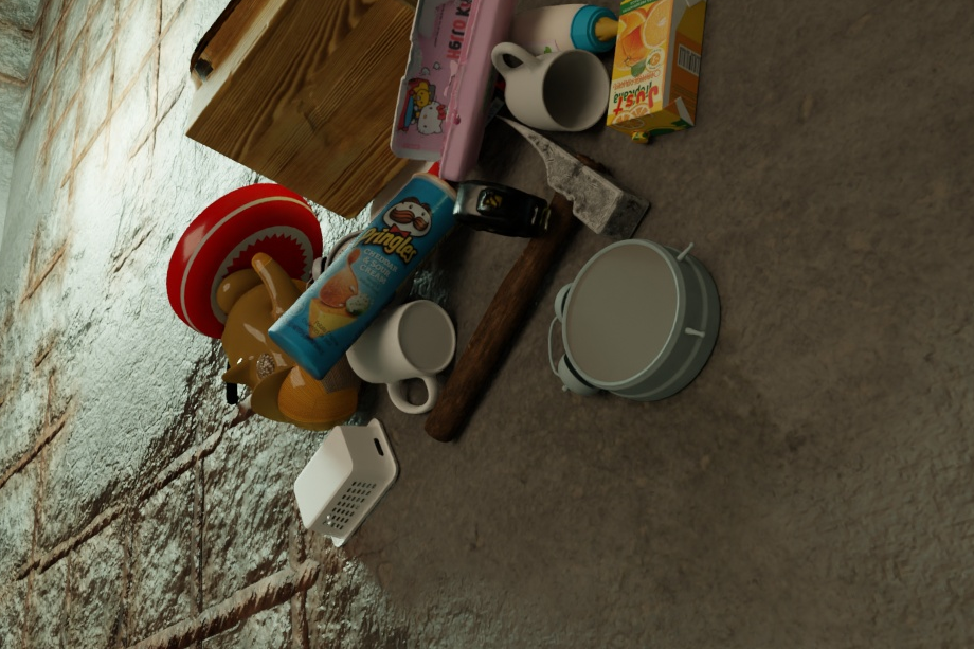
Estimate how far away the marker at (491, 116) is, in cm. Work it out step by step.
Opposite edges: (503, 83), (435, 176)
Physical span across the view: about 12.0 cm
Apparent span = sqrt((503 - 435)^2 + (176 - 83)^2) = 115 px
Focal length: about 970 px
Distance from the camera = focal length * physical span / apparent span = 970 * 12.0 / 115 = 101.2 cm
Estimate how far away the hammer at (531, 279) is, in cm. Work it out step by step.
Opposite edges: (527, 126), (444, 443)
Physical span across the view: about 31.0 cm
Apparent span = sqrt((527 - 444)^2 + (443 - 126)^2) = 328 px
Distance from the camera = focal length * physical span / apparent span = 970 * 31.0 / 328 = 91.7 cm
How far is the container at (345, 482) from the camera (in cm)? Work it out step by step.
Opposite edges: (382, 424), (305, 527)
Physical span across the view: about 13.7 cm
Apparent span = sqrt((382 - 305)^2 + (527 - 424)^2) = 129 px
Distance from the camera = focal length * physical span / apparent span = 970 * 13.7 / 129 = 103.0 cm
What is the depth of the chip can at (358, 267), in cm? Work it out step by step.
Opposite edges: (449, 185), (291, 358)
Physical span across the view: about 23.3 cm
Apparent span = sqrt((449 - 291)^2 + (358 - 185)^2) = 234 px
Distance from the camera = focal length * physical span / apparent span = 970 * 23.3 / 234 = 96.6 cm
